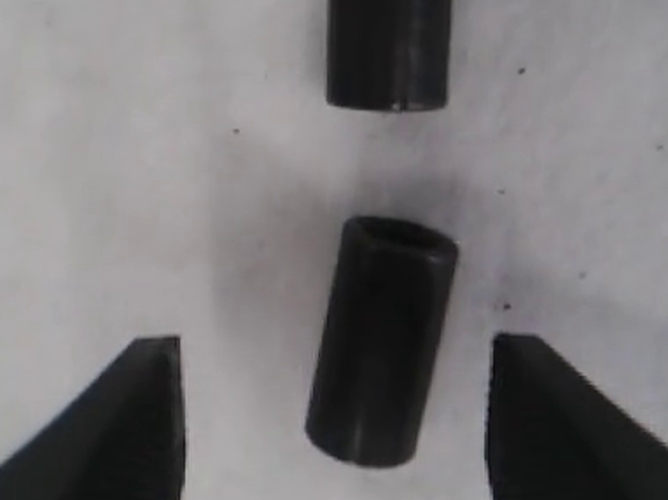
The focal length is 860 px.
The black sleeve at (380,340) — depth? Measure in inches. around 5.1 in
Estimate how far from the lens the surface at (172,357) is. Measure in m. around 0.113 m
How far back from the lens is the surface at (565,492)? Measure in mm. around 91 mm
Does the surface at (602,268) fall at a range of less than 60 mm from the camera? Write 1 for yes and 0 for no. 0
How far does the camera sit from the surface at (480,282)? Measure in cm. around 13.7 cm
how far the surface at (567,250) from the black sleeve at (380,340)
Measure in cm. around 3.2 cm
